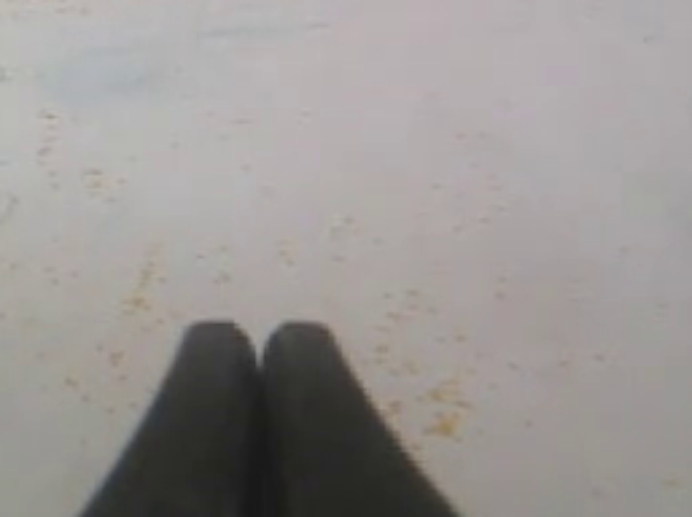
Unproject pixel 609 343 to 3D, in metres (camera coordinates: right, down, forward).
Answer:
(0.067, 0.021, 0.352)

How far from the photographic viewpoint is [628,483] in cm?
31.9

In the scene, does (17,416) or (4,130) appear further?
(4,130)

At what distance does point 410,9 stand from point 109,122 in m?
0.121

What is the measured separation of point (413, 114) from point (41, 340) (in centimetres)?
14.3

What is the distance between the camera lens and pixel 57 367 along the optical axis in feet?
1.170

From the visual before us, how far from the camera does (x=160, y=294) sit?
375 millimetres

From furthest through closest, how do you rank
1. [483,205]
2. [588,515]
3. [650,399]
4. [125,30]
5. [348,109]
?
1. [125,30]
2. [348,109]
3. [483,205]
4. [650,399]
5. [588,515]

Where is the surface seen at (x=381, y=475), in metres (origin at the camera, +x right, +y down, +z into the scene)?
(0.002, 0.014, 0.092)

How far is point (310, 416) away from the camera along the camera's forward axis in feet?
0.326

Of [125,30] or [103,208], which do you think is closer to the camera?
[103,208]

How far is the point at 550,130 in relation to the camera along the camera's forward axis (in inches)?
16.60

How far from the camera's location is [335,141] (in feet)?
1.394

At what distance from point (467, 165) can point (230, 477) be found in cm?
32.5

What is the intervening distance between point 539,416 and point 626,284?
5.3 centimetres

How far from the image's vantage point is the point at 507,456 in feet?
1.071

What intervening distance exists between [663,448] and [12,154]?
224mm

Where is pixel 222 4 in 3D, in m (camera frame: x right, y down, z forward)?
(-0.047, -0.096, 0.496)

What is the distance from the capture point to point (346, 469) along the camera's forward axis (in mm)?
92

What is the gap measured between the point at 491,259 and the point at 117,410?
0.111 m

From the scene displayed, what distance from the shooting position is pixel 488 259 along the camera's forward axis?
1.242 feet

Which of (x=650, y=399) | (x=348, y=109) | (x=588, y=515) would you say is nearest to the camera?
(x=588, y=515)

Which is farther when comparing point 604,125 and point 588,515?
point 604,125
